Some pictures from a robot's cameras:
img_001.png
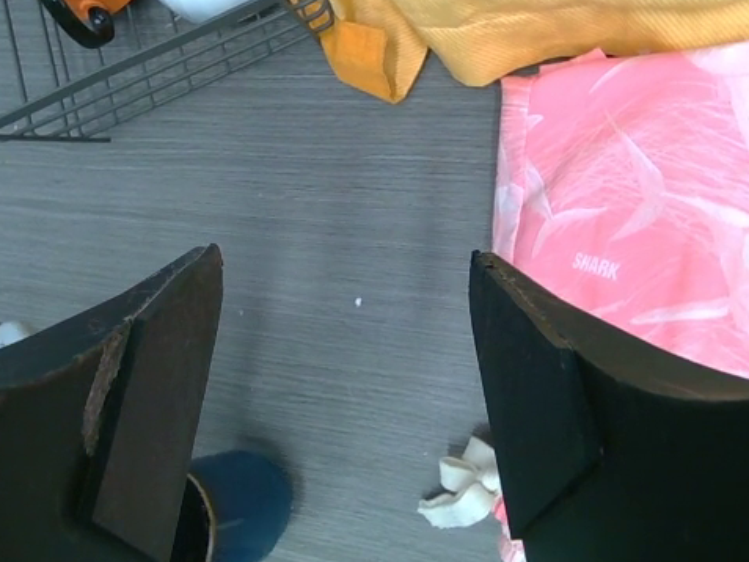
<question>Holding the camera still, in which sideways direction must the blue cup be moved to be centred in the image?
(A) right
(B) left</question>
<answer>(A) right</answer>
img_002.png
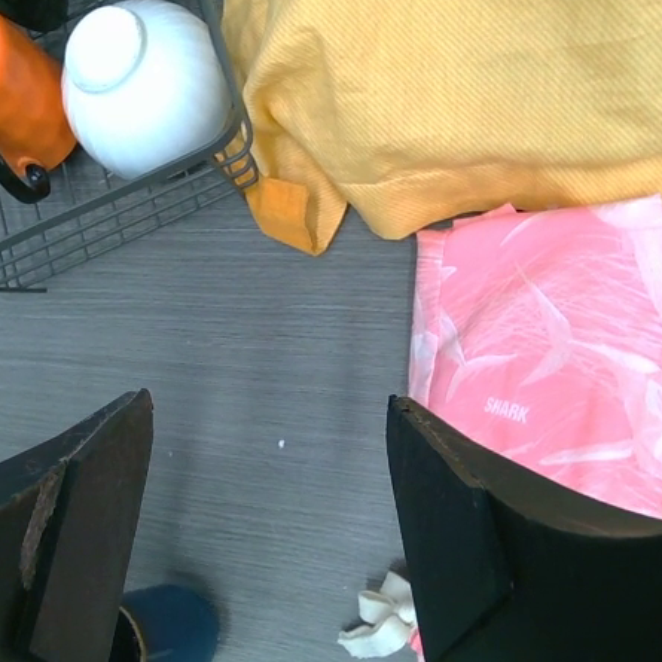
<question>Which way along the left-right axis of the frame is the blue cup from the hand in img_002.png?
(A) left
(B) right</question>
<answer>(A) left</answer>
